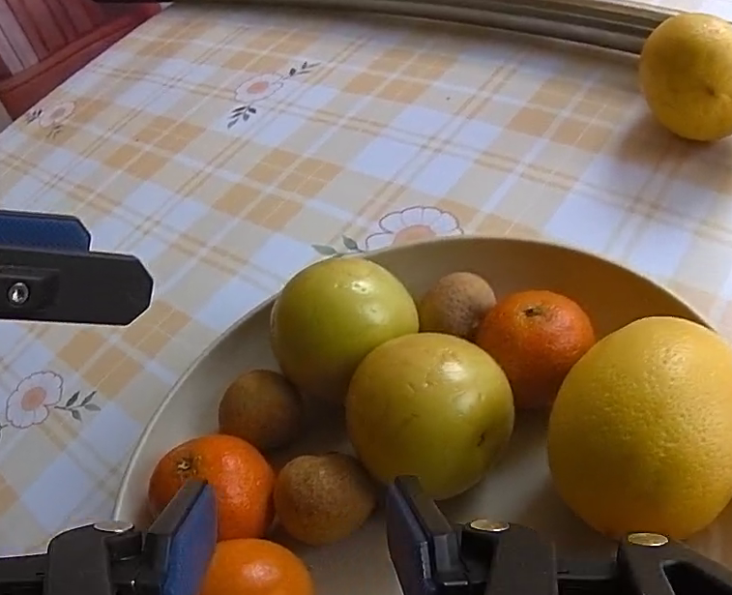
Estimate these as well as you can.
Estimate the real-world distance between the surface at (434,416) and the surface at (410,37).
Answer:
0.298 m.
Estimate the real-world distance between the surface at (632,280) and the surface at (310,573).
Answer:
0.136 m.
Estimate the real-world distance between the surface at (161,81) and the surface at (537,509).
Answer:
0.383 m.
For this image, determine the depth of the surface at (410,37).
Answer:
0.419 m.
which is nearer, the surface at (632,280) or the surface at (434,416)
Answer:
The surface at (434,416).
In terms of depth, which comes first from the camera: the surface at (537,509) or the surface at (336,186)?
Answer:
The surface at (537,509).
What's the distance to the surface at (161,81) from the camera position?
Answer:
0.463 m.
